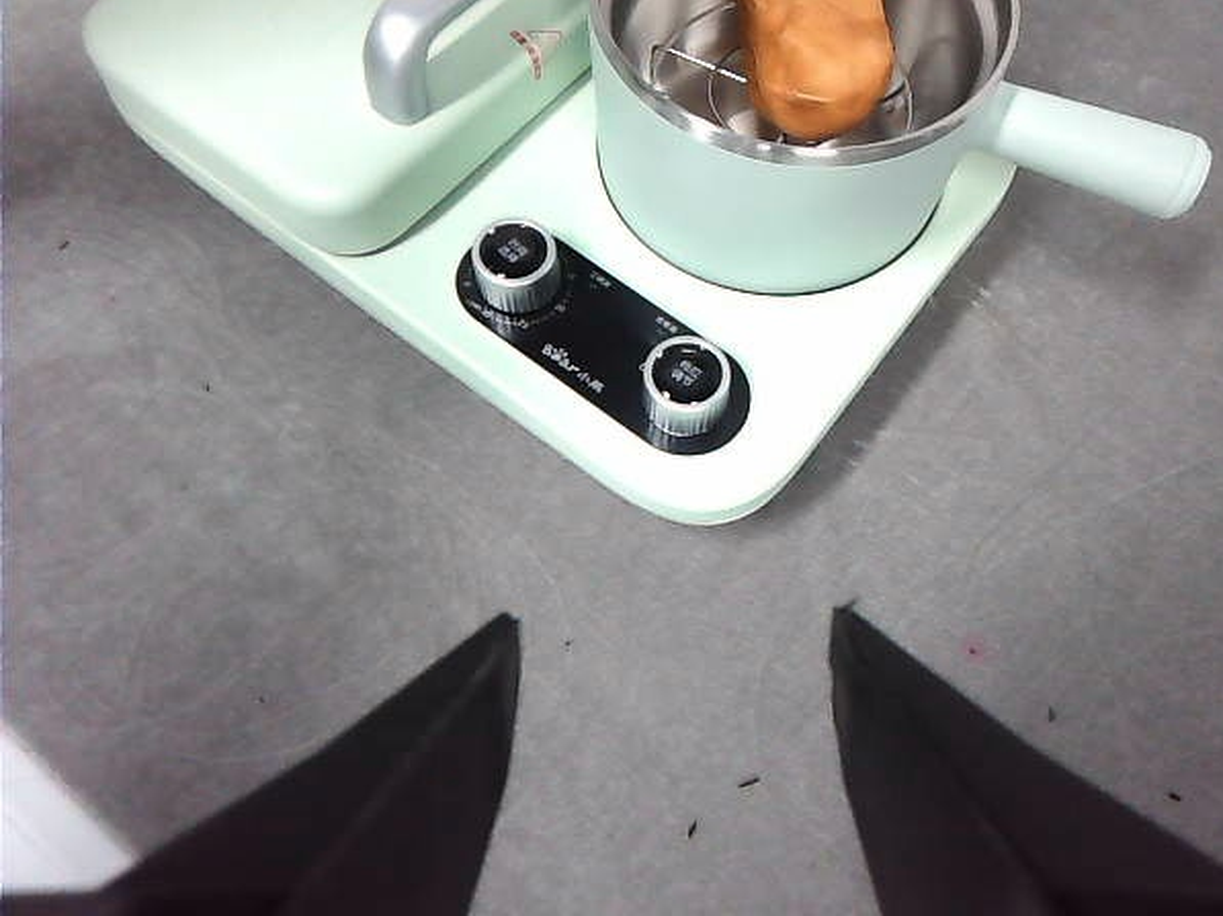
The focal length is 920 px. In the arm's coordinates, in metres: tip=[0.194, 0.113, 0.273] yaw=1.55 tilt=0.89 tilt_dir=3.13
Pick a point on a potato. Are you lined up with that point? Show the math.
Potato: at (814, 25)
Where the gripper would land if lowered vertically: (668, 840)
Gap right in the picture ~ 0.049 m
Gap up in the picture ~ 0.255 m
Picture right, in the arm's axes = (cos(yaw), sin(yaw)) = (cos(1.55), sin(1.55)) = (0.021, 1.000)
Picture up, in the arm's axes = (-sin(yaw), cos(yaw)) = (-1.000, 0.021)
Move = gap right * picture right + gap up * picture up = 0.049 * (0.021, 1.000) + 0.255 * (-1.000, 0.021) = (-0.254, 0.054) m
Target = tip + move = (0.194, 0.113) + (-0.254, 0.054) = (-0.060, 0.167) m
Length of the move = sqrt((-0.254)**2 + 0.054**2) = 0.260 m
Lined up (within 0.02 m)? 0.260 >= 0.02, so no
